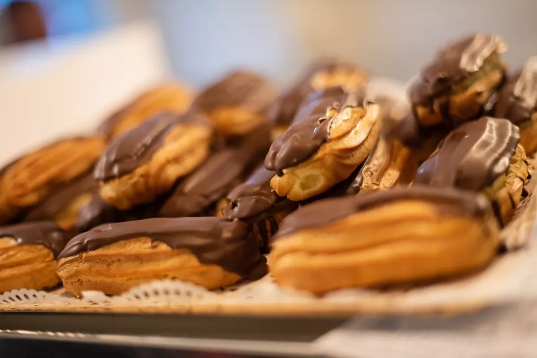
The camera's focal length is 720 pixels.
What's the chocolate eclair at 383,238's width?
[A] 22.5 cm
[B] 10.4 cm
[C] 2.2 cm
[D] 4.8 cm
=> [D]
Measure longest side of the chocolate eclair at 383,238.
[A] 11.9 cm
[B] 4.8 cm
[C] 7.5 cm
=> [A]
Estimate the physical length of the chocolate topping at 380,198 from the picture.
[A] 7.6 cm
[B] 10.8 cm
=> [B]
